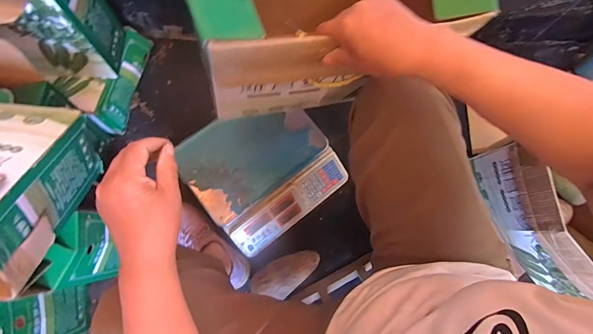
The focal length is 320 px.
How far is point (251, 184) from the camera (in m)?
0.726
